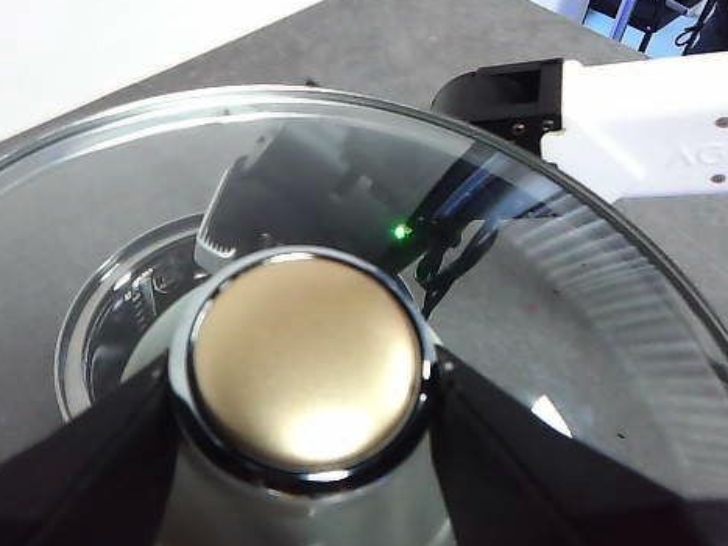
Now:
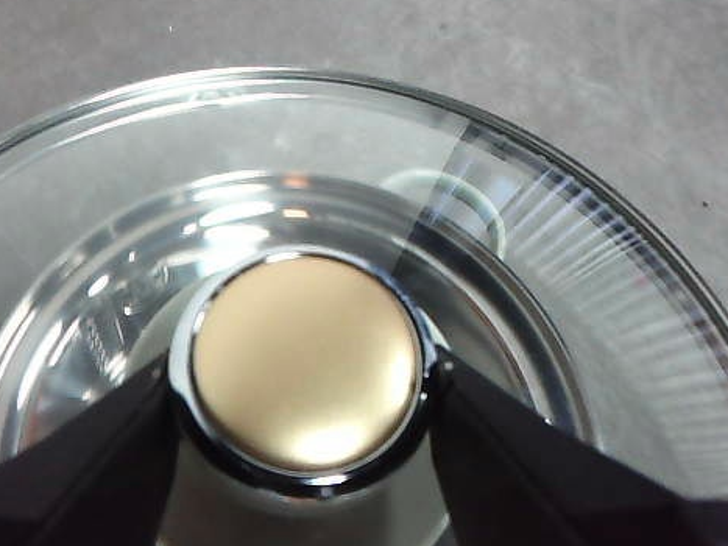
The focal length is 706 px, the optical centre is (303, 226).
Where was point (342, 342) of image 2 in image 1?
moved
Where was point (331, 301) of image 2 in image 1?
moved
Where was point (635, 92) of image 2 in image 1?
hidden
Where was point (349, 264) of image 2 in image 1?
moved
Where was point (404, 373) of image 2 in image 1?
moved
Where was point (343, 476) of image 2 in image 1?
moved
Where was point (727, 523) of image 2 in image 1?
on the gripper
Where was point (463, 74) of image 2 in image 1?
hidden
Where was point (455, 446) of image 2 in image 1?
on the gripper
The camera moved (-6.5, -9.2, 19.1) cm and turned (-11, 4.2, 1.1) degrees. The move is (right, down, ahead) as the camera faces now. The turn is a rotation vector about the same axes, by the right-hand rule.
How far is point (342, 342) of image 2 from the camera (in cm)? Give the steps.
In image 1: it moved, so can't triangulate
Depth by eye ≈ 11.4 cm
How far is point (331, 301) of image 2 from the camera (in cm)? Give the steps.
In image 1: it moved, so can't triangulate
Depth by eye ≈ 11.8 cm
